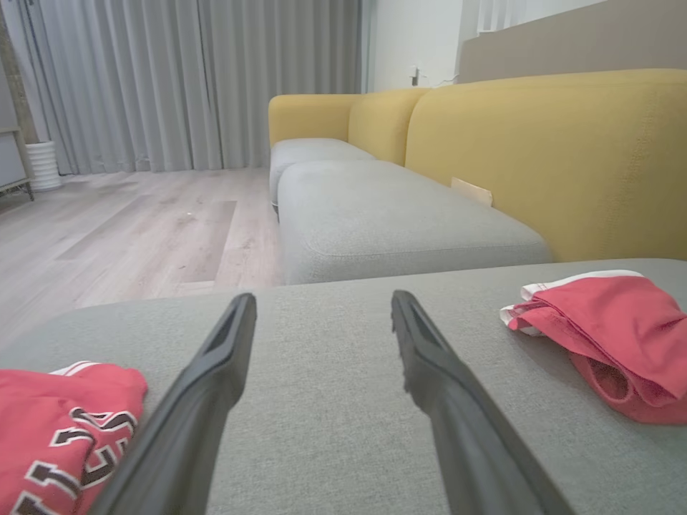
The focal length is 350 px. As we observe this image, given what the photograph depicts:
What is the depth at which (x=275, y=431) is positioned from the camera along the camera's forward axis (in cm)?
25.1

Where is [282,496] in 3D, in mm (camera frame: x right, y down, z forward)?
(-38, 151, 209)

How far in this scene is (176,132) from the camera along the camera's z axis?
3386 millimetres

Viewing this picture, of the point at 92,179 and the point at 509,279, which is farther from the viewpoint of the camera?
the point at 92,179

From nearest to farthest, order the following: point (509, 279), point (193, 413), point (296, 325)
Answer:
point (193, 413)
point (296, 325)
point (509, 279)

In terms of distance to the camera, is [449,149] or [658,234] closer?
[658,234]

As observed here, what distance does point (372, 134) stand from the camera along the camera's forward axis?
84.03 inches

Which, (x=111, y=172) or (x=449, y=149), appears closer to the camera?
(x=449, y=149)

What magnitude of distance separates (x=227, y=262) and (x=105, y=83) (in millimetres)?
2886

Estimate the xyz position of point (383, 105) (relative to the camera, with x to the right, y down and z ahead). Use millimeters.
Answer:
(215, -833, 1962)

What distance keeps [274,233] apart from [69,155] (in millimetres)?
2906

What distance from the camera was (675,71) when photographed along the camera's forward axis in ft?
2.25

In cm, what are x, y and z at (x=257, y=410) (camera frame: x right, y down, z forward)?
(-6.8, 12.2, 26.7)

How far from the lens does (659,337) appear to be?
0.28m

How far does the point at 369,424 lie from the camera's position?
259 mm

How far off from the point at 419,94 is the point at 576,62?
26.99 inches

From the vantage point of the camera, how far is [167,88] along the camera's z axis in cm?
322.8

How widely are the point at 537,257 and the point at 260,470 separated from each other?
2.428 ft

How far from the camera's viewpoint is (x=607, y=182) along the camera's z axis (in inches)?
28.07

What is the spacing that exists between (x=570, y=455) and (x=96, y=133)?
416.9 cm

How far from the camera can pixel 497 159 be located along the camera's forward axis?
1.04 meters

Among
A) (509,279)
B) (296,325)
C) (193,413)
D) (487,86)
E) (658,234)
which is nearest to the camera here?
(193,413)

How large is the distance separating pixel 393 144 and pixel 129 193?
2059 mm
